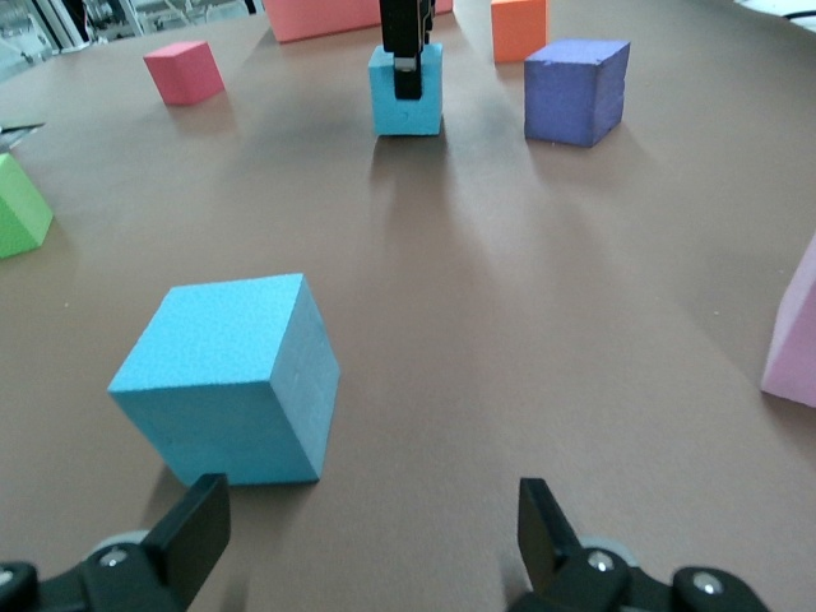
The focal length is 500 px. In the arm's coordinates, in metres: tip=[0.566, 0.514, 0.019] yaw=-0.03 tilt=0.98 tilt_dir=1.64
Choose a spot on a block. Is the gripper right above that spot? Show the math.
Block: at (227, 379)
Going straight down, the gripper lands at: (395, 528)
Error right in the picture ≈ -0.046 m
Error up in the picture ≈ 0.026 m
Picture right, in the arm's axes = (cos(yaw), sin(yaw)) = (cos(-0.03), sin(-0.03)) = (1.000, -0.030)
Picture up, in the arm's axes = (-sin(yaw), cos(yaw)) = (0.030, 1.000)
Move = error right × picture right + error up × picture up = -0.046 × (1.000, -0.030) + 0.026 × (0.030, 1.000) = (-0.045, 0.027) m
Goal = tip + move = (0.566, 0.514) + (-0.045, 0.027) = (0.521, 0.541) m
Length of the move = √((-0.045)² + 0.027²) = 0.052 m
Lined up (within 0.02 m)? 0.052 ≥ 0.02, so no
